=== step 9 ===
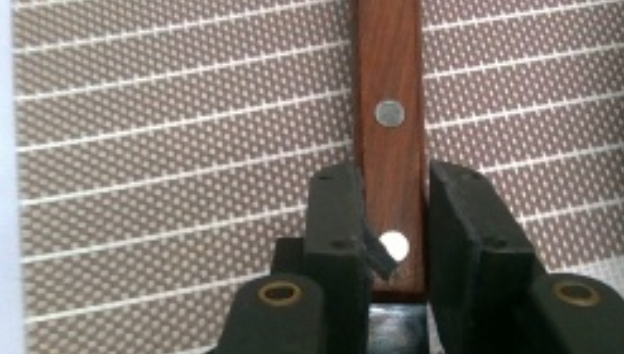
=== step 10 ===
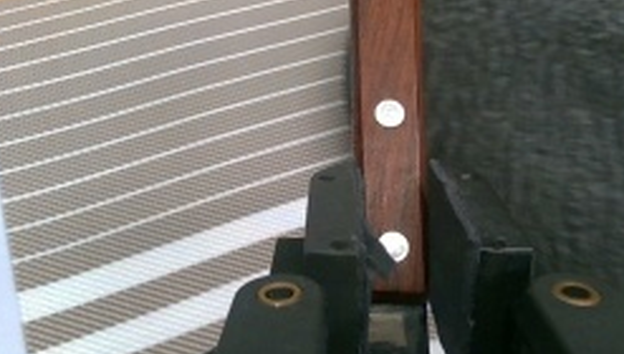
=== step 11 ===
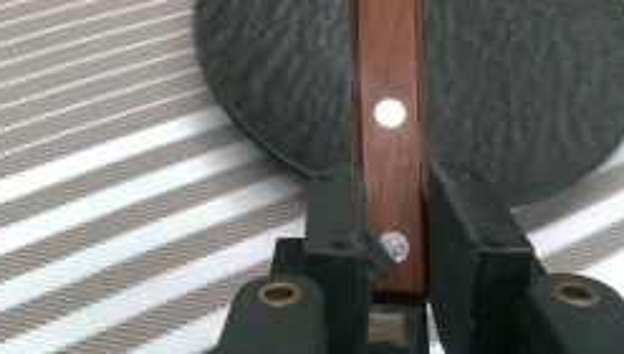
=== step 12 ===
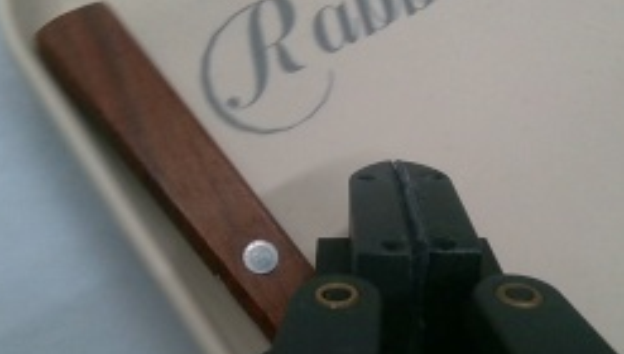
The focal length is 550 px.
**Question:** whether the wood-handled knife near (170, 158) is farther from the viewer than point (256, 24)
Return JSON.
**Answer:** {"estimate": false}

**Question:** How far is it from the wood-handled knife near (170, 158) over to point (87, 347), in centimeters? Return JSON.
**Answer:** {"estimate_cm": 3.7}

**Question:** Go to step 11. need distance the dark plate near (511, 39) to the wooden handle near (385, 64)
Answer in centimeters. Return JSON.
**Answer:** {"estimate_cm": 18.8}

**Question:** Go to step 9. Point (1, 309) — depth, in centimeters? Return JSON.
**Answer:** {"estimate_cm": 11.6}

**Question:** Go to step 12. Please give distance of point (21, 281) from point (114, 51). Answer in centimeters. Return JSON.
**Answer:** {"estimate_cm": 4.6}

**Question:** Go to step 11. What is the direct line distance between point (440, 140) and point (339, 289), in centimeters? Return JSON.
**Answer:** {"estimate_cm": 16.8}

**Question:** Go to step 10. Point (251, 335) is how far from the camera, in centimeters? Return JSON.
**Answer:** {"estimate_cm": 6.4}

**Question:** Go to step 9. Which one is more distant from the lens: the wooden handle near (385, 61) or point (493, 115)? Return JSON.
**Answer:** {"estimate": "point (493, 115)"}

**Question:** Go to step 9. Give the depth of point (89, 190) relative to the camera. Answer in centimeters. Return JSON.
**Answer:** {"estimate_cm": 12.4}

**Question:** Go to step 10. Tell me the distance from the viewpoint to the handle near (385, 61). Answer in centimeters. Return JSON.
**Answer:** {"estimate_cm": 10.8}

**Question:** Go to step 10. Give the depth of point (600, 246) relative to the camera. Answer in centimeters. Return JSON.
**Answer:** {"estimate_cm": 19.4}

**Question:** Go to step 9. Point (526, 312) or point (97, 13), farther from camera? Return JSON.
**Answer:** {"estimate": "point (97, 13)"}

